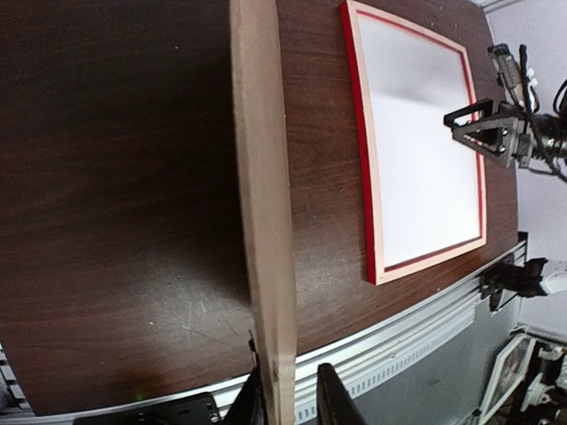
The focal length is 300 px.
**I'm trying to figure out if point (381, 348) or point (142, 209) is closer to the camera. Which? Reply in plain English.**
Point (142, 209) is closest.

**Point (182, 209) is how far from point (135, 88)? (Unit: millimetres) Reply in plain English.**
It's about 146 millimeters.

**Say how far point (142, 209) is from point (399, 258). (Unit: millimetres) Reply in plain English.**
Approximately 367 millimeters.

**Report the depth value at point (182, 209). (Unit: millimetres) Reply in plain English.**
Estimated at 308 millimeters.

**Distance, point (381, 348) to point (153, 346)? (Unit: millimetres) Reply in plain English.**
Straight line: 351 millimeters.

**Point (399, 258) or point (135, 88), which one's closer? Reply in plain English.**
Point (135, 88) is the nearer one.

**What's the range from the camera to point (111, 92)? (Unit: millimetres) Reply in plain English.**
I'd estimate 262 millimeters.

